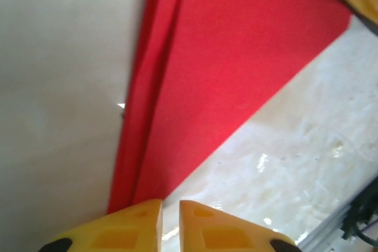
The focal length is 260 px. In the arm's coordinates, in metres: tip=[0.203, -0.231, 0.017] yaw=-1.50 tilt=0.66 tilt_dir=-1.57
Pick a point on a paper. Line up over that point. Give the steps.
Paper: at (240, 54)
Where the gripper would land: (165, 205)
Error right in the image ≈ 0.032 m
Error up in the image ≈ 0.051 m
Image right, in the arm's axes = (cos(yaw), sin(yaw)) = (cos(-1.50), sin(-1.50)) = (0.071, -0.997)
Image up, in the arm's axes = (-sin(yaw), cos(yaw)) = (0.997, 0.071)
Move = error right × image right + error up × image up = 0.032 × (0.071, -0.997) + 0.051 × (0.997, 0.071) = (0.053, -0.028) m
Goal = tip + move = (0.203, -0.231) + (0.053, -0.028) = (0.256, -0.259) m
Length of the move = √(0.053² + (-0.028)²) = 0.060 m
Lined up before the move (within 0.02 m)? 0.060 ≥ 0.02, so no
